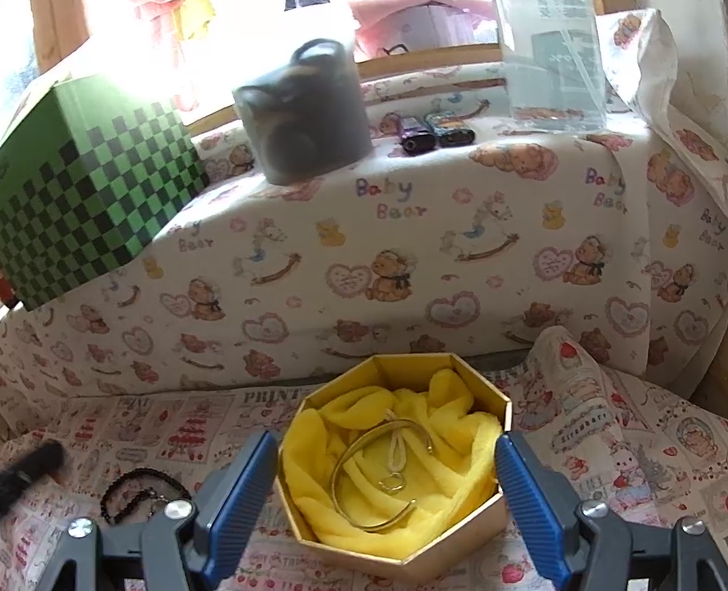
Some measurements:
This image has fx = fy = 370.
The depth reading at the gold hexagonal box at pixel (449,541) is 11.9 cm.
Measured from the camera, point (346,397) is 21.4 cm away.
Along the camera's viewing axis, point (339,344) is 26.5 cm out.
